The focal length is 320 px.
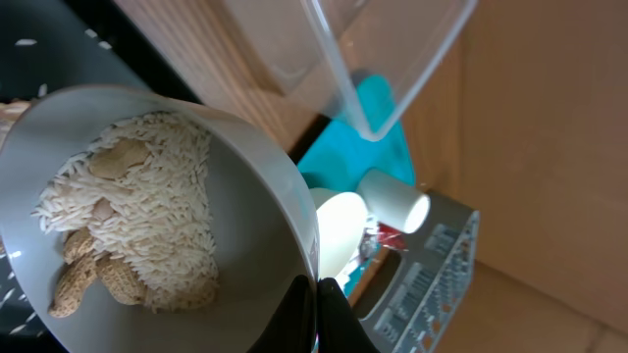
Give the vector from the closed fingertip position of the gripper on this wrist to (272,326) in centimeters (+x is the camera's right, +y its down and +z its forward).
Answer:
(-0.8, -0.4, -3.2)

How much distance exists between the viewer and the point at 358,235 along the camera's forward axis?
0.394 metres

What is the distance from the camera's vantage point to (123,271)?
0.455 feet

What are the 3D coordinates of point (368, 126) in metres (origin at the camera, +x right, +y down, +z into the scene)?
(0.038, -0.036, 0.227)

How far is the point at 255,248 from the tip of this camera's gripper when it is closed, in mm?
50

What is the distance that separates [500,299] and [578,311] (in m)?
0.227

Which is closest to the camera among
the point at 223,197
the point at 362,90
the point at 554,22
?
the point at 223,197

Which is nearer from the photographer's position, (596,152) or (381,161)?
(381,161)

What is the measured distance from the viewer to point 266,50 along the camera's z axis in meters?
0.256

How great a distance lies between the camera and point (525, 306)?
1.151m

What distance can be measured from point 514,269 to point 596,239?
16.95 inches

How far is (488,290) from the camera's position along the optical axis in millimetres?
1212

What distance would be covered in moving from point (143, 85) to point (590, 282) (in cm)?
117.2

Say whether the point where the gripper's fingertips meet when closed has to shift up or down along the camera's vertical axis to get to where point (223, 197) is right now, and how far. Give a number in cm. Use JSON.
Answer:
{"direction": "up", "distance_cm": 2.5}

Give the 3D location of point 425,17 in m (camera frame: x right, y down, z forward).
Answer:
(0.102, -0.149, 0.294)

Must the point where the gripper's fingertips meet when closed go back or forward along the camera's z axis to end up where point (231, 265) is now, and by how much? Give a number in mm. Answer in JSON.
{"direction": "forward", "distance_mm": 50}

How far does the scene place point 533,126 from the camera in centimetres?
59.3

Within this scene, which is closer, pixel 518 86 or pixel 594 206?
pixel 518 86

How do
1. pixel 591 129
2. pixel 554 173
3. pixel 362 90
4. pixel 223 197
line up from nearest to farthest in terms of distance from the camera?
1. pixel 223 197
2. pixel 362 90
3. pixel 591 129
4. pixel 554 173

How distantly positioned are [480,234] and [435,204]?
50.9cm

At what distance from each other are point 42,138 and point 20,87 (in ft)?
0.253

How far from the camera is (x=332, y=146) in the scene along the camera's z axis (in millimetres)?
369

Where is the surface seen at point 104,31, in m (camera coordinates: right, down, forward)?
(-0.115, -0.079, 0.172)

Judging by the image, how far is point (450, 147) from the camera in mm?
705

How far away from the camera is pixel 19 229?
113 millimetres

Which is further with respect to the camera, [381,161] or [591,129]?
[591,129]

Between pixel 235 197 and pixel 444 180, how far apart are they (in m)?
0.713
